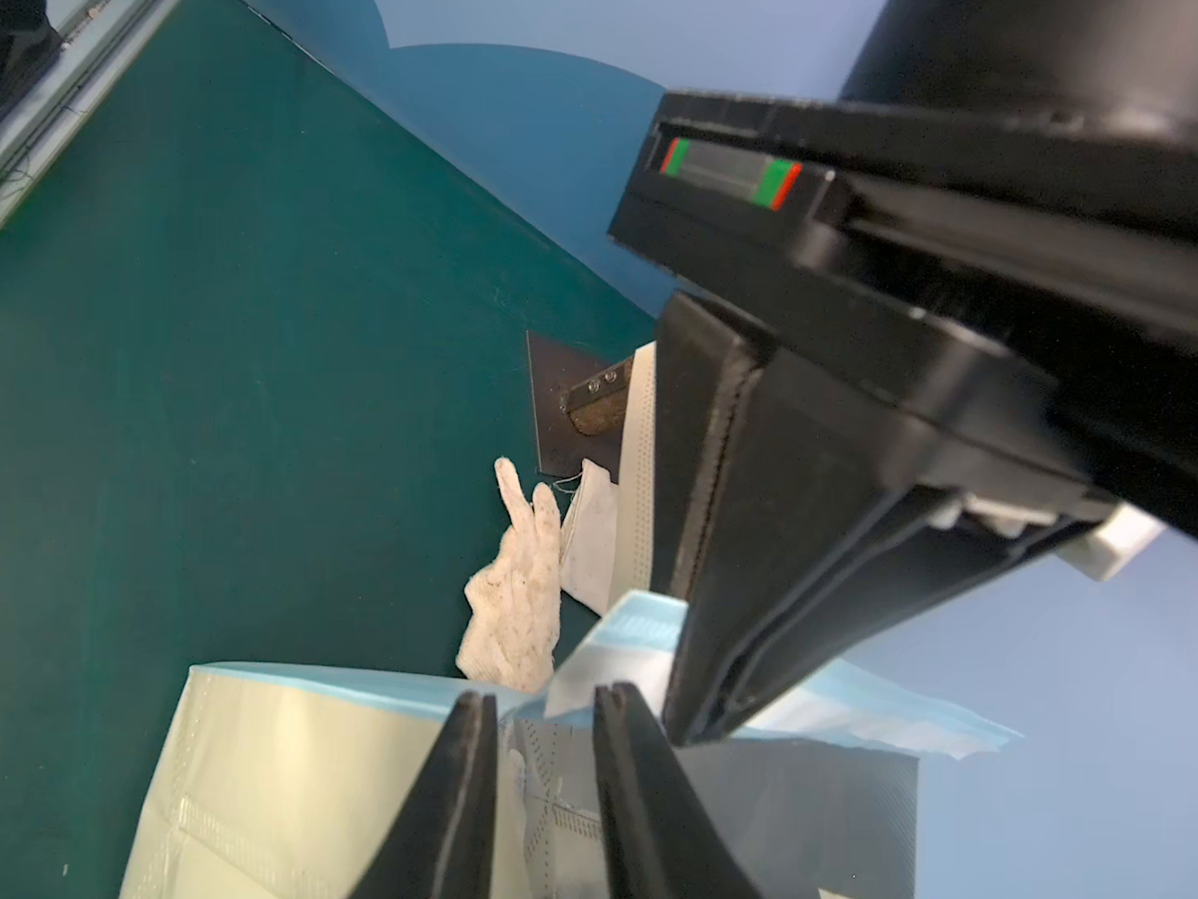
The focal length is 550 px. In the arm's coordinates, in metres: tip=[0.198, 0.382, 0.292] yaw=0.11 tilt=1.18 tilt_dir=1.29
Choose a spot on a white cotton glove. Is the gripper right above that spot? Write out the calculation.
White cotton glove: pixel (513, 591)
Going straight down, the gripper lands at: (156, 763)
Gap right in the image ≈ 0.212 m
Gap up in the image ≈ 0.117 m
Image right, in the arm's axes = (cos(yaw), sin(yaw)) = (cos(0.11), sin(0.11)) = (0.994, 0.110)
Image up, in the arm's axes = (-sin(yaw), cos(yaw)) = (-0.110, 0.994)
Move = gap right · image right + gap up · image up = 0.212 · (0.994, 0.110) + 0.117 · (-0.110, 0.994) = (0.198, 0.140) m
Target = tip + move = (0.198, 0.382) + (0.198, 0.140) = (0.396, 0.522) m
Length of the move = √(0.198² + 0.140²) = 0.242 m
Lined up (within 0.02 m)? 0.242 ≥ 0.02, so no
